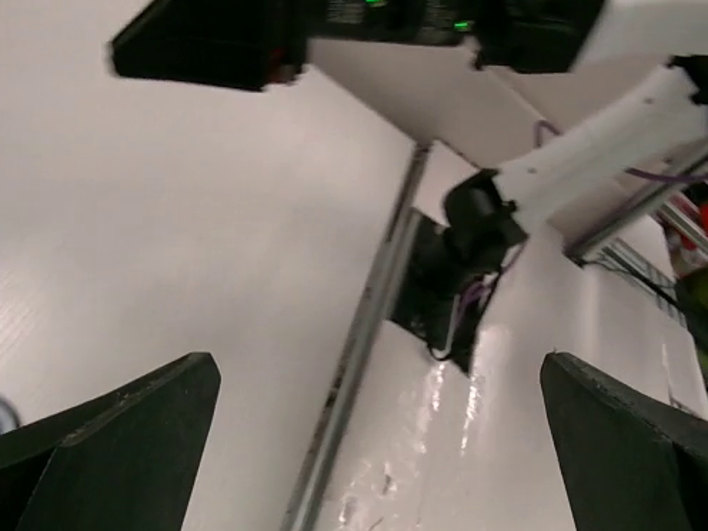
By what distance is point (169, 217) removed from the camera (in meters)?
0.53

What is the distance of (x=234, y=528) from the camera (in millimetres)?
391

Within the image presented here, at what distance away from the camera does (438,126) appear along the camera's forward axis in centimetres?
85.9

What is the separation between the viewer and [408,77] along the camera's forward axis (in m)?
0.82

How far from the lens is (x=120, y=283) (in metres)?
0.46

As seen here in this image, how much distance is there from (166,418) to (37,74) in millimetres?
533

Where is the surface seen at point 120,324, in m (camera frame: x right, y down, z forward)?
(-0.178, 0.046, 0.440)

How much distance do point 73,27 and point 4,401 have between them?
0.41 metres

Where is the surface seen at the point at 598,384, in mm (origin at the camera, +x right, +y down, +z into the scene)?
(50, 24, 109)

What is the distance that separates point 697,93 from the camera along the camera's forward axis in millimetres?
466

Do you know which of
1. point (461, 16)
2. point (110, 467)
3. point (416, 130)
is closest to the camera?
point (110, 467)

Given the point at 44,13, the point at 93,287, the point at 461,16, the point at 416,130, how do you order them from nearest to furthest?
1. the point at 461,16
2. the point at 93,287
3. the point at 44,13
4. the point at 416,130

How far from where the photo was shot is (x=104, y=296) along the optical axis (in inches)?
17.60

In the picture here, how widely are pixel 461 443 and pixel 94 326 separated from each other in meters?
0.35

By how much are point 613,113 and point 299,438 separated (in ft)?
1.33

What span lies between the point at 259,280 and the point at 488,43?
0.30m

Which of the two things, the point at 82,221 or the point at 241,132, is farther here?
the point at 241,132

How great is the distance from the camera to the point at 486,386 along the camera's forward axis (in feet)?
2.01

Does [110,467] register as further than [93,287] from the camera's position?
No

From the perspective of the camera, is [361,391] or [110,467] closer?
[110,467]

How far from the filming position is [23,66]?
21.28 inches

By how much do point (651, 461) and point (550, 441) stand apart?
58.9cm

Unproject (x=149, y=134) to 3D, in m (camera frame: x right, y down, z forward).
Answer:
(-0.200, -0.127, 0.573)
